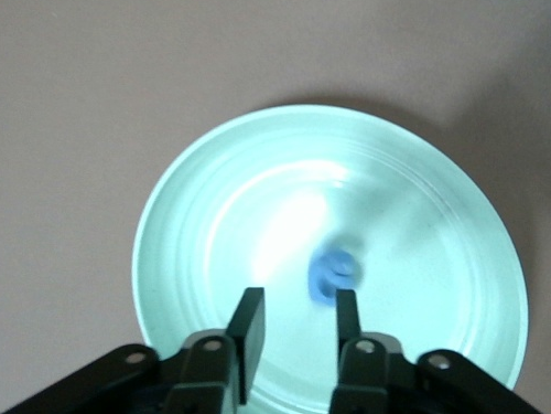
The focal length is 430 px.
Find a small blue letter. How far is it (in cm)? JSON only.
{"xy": [331, 275], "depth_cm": 22.5}
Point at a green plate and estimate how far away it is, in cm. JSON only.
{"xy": [190, 226], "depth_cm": 23.8}
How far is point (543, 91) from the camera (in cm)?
19.5
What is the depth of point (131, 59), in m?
0.24
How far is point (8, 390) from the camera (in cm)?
30.9
